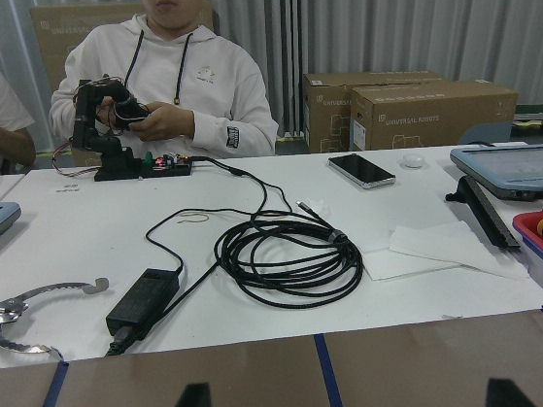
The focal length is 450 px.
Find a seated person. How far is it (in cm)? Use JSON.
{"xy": [165, 92], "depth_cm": 122.5}
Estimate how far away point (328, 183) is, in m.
0.938
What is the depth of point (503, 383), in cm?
13.8
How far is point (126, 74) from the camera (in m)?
1.216
